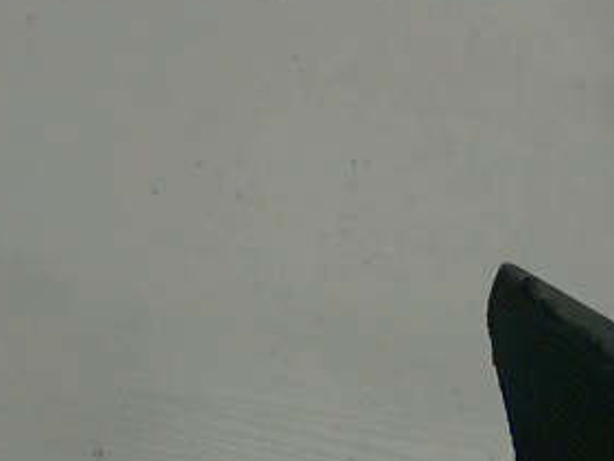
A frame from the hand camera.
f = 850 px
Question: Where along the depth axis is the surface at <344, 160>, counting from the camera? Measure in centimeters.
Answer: 47.2 centimeters, roughly.

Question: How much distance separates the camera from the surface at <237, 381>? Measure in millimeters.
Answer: Looks like 409 millimeters.

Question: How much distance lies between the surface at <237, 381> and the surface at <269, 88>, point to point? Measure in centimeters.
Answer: 16.6 centimeters or so.

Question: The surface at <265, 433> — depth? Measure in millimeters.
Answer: Somewhere near 404 millimeters.

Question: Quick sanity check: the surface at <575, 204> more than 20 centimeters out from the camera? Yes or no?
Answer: yes

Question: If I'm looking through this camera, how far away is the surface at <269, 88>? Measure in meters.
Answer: It's about 0.477 meters away.

